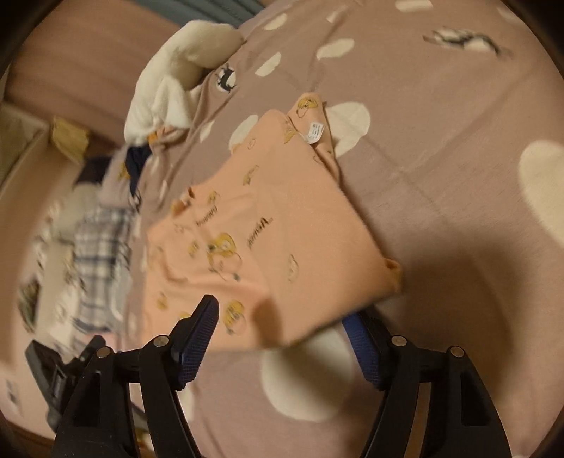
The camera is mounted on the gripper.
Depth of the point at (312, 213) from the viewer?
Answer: 12.9cm.
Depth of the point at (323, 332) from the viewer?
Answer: 10.8cm.
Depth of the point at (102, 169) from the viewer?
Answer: 95.2cm.
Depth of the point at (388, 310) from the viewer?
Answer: 9.1cm.
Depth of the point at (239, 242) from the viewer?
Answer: 17.3cm.
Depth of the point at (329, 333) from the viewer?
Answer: 10.5cm.
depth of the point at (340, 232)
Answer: 11.2cm.
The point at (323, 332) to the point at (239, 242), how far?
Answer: 9.7cm.
